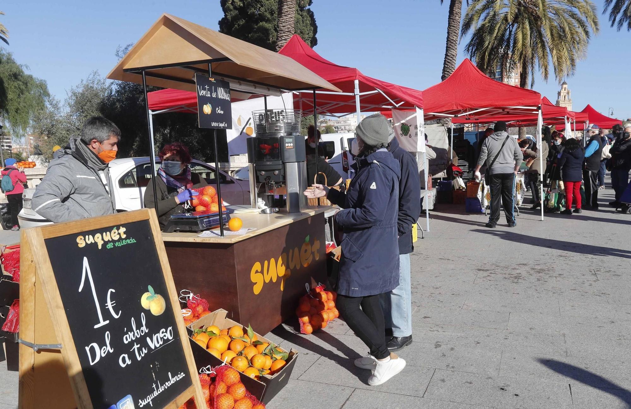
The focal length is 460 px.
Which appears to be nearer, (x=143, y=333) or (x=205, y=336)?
(x=143, y=333)

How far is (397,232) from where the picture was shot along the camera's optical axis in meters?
3.32

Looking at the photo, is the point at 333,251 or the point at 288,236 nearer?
the point at 288,236

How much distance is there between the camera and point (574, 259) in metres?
6.63

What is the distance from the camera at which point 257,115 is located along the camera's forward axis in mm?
4996

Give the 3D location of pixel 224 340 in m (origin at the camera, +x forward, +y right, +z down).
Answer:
(3.19, -0.63, 0.93)

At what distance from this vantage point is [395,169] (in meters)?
3.13

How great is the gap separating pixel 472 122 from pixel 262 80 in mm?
12828

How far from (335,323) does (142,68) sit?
2.90 metres

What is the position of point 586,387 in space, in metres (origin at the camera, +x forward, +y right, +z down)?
(3.17, 1.85, 1.25)

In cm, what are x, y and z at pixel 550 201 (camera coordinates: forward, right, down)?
(1088, 551, -6)

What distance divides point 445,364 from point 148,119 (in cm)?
322

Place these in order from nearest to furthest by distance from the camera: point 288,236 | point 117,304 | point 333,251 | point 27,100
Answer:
point 117,304 → point 288,236 → point 333,251 → point 27,100

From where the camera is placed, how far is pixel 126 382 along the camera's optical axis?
2242 millimetres

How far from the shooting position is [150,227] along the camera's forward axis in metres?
2.60

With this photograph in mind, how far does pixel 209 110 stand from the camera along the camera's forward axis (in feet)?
11.5

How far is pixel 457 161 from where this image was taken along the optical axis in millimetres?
15328

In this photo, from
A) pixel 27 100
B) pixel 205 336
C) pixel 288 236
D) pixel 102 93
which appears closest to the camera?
pixel 205 336

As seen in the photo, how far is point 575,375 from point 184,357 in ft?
9.01

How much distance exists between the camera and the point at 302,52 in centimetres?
791

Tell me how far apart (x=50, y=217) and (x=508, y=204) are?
8153 mm

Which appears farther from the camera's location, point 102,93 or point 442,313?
point 102,93

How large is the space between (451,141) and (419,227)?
6.03 metres
